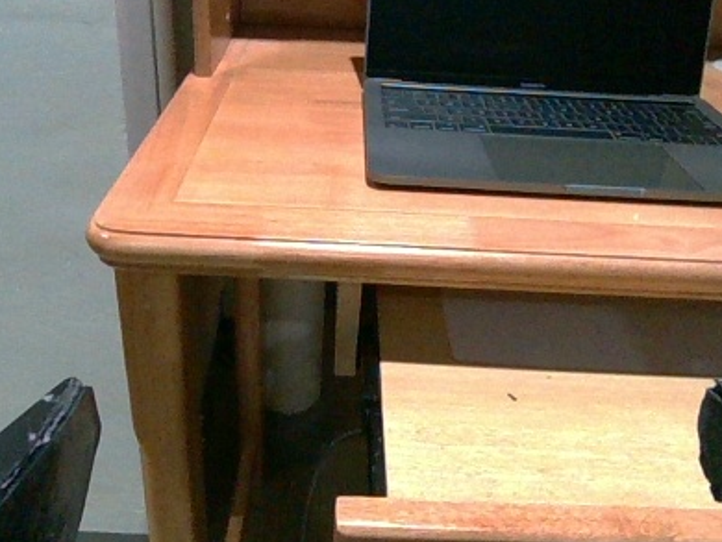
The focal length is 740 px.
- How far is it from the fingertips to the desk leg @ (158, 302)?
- 347 mm
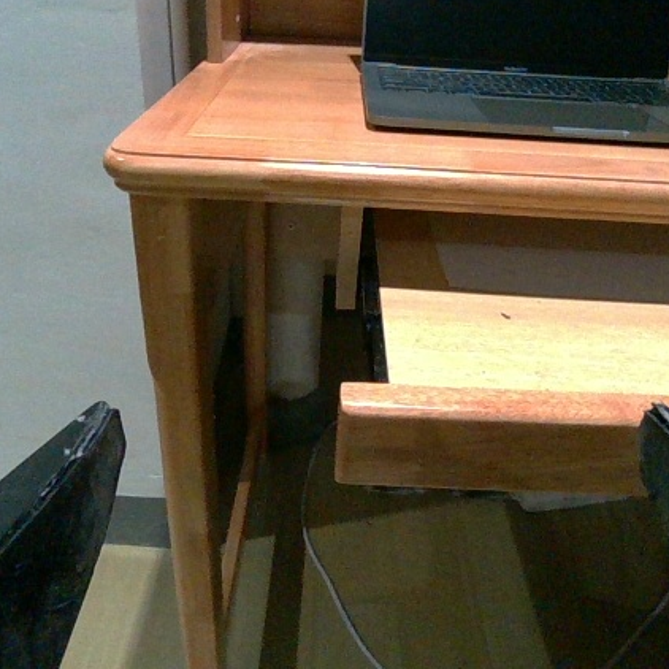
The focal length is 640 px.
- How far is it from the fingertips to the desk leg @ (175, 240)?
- 321 mm
